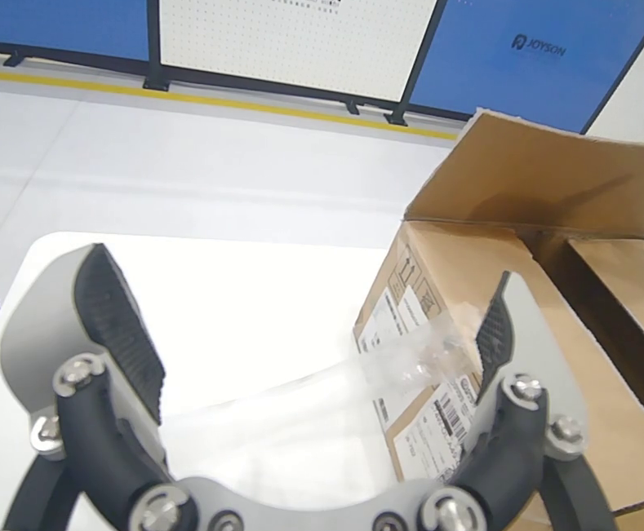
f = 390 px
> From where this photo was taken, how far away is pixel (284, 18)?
204.3 centimetres
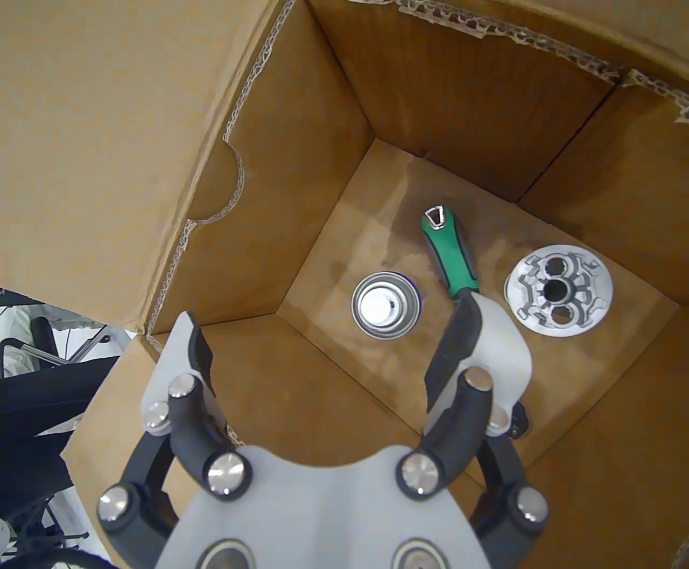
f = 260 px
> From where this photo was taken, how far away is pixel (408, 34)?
11.3 centimetres
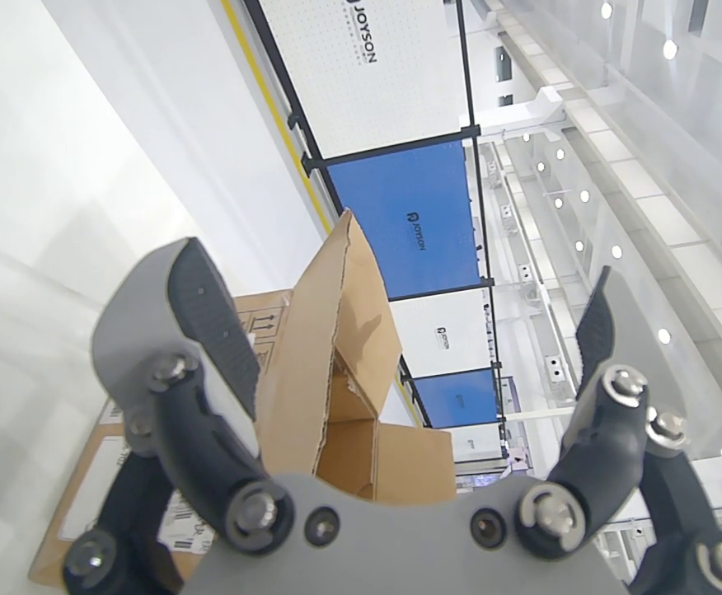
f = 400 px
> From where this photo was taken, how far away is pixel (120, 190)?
40.6 centimetres
